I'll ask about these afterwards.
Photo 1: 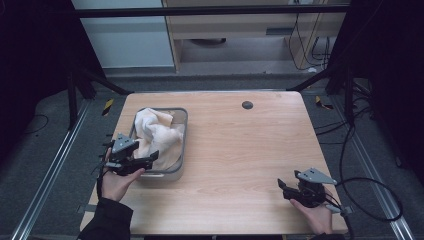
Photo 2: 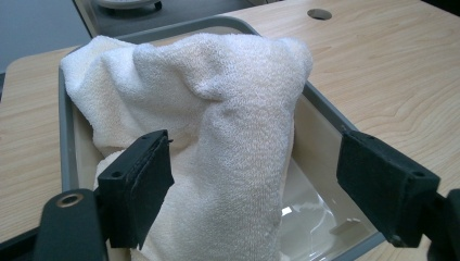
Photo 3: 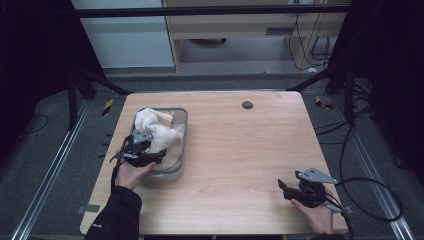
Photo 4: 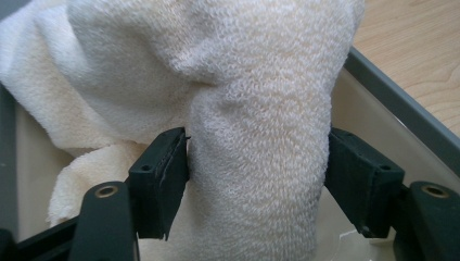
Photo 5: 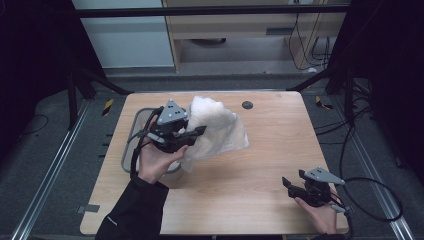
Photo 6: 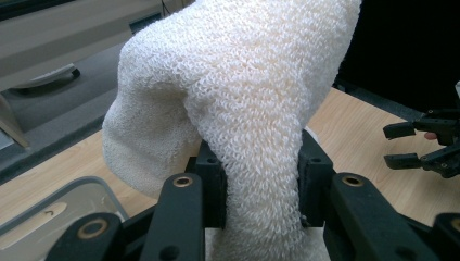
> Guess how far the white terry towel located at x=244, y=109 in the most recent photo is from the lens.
The white terry towel located at x=244, y=109 in the most recent photo lies at roughly 3.1 in from the camera.
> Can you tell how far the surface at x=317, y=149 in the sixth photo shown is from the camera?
The distance from the camera to the surface at x=317, y=149 in the sixth photo shown is 3.4 in.
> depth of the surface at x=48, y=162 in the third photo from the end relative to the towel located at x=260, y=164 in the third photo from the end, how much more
The distance from the camera to the surface at x=48, y=162 in the third photo from the end exceeds that to the towel located at x=260, y=164 in the third photo from the end by 2.5 in.
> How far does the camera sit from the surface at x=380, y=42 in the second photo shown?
Measured from the camera, the surface at x=380, y=42 in the second photo shown is 16.3 in away.
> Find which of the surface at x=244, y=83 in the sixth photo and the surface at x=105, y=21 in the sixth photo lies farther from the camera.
Between the surface at x=244, y=83 in the sixth photo and the surface at x=105, y=21 in the sixth photo, the one lying at greater depth is the surface at x=105, y=21 in the sixth photo.
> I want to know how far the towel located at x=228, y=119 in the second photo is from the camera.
The depth of the towel located at x=228, y=119 in the second photo is 5.2 in.
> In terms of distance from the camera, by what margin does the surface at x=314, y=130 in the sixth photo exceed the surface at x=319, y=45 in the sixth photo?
The surface at x=314, y=130 in the sixth photo is more remote from the camera than the surface at x=319, y=45 in the sixth photo by 14.9 in.
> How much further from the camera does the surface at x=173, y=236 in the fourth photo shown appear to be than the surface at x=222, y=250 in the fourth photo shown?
The camera's distance to the surface at x=173, y=236 in the fourth photo shown is greater than its distance to the surface at x=222, y=250 in the fourth photo shown by 0.8 in.
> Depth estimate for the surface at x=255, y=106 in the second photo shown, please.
Along the camera's viewing axis, the surface at x=255, y=106 in the second photo shown is 5.1 in out.
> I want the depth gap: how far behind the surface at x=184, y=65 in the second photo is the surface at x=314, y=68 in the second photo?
The depth of the surface at x=314, y=68 in the second photo exceeds that of the surface at x=184, y=65 in the second photo by 8.8 in.
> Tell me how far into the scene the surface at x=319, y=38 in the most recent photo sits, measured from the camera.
The camera is separated from the surface at x=319, y=38 in the most recent photo by 3.5 in.
